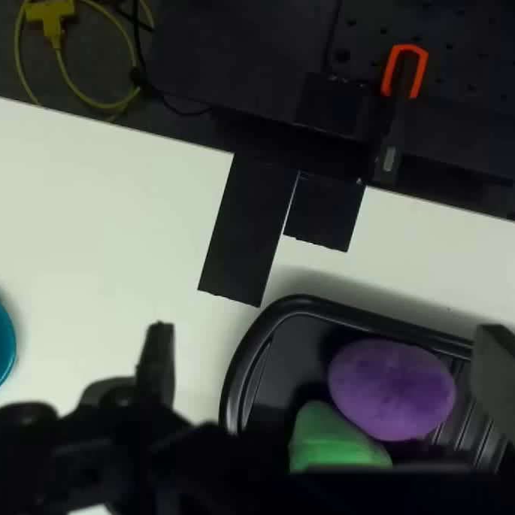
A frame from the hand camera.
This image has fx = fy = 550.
Were the purple toy exchanged with an item placed at the very middle of the picture, in which direction, right or left, would the item be carried? -> right
After spinning the image a half circle, would the purple toy lie right or left of centre? -> left
